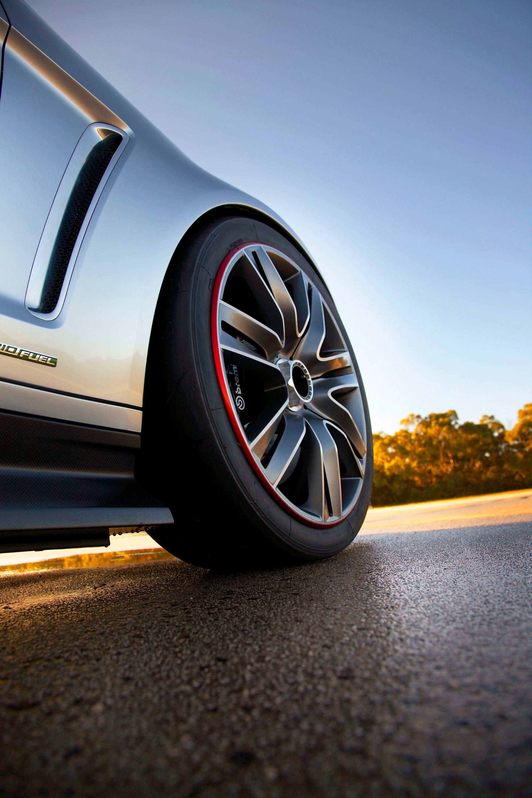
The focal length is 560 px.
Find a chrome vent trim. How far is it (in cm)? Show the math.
Pixel: (71, 217)
Opposite edges: (34, 314), (106, 124)
Size in pixels = √((106 - 34)² + (314 - 124)²) = 203 px
Actual size ≈ 31.1 cm
Depth = focal length × actual size / size in pixels = 560 × 31.1 / 203 = 85.8 cm
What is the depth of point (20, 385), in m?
0.760
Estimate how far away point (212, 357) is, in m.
0.956
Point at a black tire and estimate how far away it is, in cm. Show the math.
Pixel: (207, 429)
Opposite edges: (187, 238), (242, 563)
Size in pixels = √((242 - 187)² + (563 - 238)²) = 330 px
Actual size ≈ 55.7 cm
Depth = focal length × actual size / size in pixels = 560 × 55.7 / 330 = 94.5 cm
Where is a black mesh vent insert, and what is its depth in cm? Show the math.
Pixel: (75, 219)
Opposite edges: (40, 311), (110, 132)
Size in pixels = √((110 - 40)² + (311 - 132)²) = 192 px
Actual size ≈ 29.7 cm
Depth = focal length × actual size / size in pixels = 560 × 29.7 / 192 = 86.6 cm
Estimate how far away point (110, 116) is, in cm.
93.5
